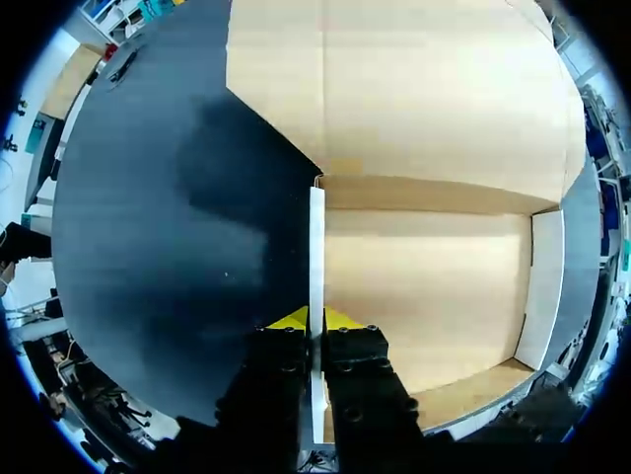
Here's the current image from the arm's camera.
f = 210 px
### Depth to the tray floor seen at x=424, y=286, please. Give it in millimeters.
113 mm

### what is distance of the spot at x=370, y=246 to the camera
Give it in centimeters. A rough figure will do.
12 cm

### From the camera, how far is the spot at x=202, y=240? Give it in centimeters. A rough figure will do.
12 cm

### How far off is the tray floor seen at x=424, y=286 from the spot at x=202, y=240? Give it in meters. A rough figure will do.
0.14 m

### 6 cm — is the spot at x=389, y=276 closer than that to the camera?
no

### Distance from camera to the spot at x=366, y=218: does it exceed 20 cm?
no

